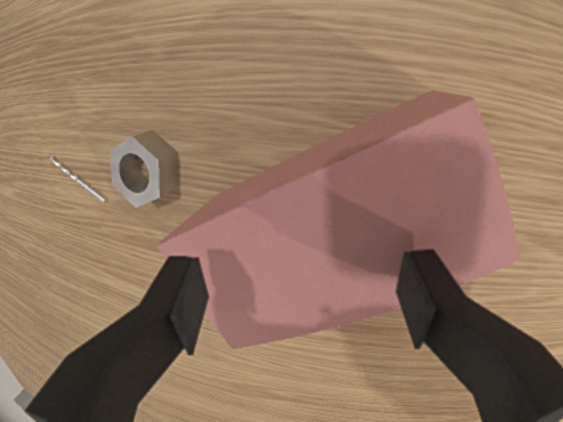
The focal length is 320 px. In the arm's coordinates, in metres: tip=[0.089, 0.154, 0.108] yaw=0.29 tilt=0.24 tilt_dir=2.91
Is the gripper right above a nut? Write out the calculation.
Nut: at (132, 173)
Spot straight below the gripper: (309, 256)
Gap right in the picture: about -0.123 m
Gap up in the picture: about 0.010 m
Picture right, in the arm's axes = (cos(yaw), sin(yaw)) = (cos(0.29), sin(0.29)) = (0.958, 0.286)
Picture up, in the arm's axes = (-sin(yaw), cos(yaw)) = (-0.286, 0.958)
Move = gap right * picture right + gap up * picture up = -0.123 * (0.958, 0.286) + 0.010 * (-0.286, 0.958) = (-0.121, -0.026) m
Target = tip + move = (0.089, 0.154) + (-0.121, -0.026) = (-0.032, 0.128) m
Length of the move = sqrt((-0.121)^2 + (-0.026)^2) = 0.124 m
Lined up (within 0.02 m)? 0.124 >= 0.02, so no
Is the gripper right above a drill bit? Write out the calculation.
Drill bit: at (80, 181)
Spot straight below the gripper: (309, 256)
Gap right in the picture: about -0.187 m
Gap up in the picture: about -0.001 m
Picture right, in the arm's axes = (cos(yaw), sin(yaw)) = (cos(0.29), sin(0.29)) = (0.958, 0.286)
Picture up, in the arm's axes = (-sin(yaw), cos(yaw)) = (-0.286, 0.958)
Move = gap right * picture right + gap up * picture up = -0.187 * (0.958, 0.286) + (-0.001) * (-0.286, 0.958) = (-0.179, -0.054) m
Target = tip + move = (0.089, 0.154) + (-0.179, -0.054) = (-0.090, 0.100) m
Length of the move = sqrt((-0.179)^2 + (-0.054)^2) = 0.187 m
Lined up (within 0.02 m)? 0.187 >= 0.02, so no
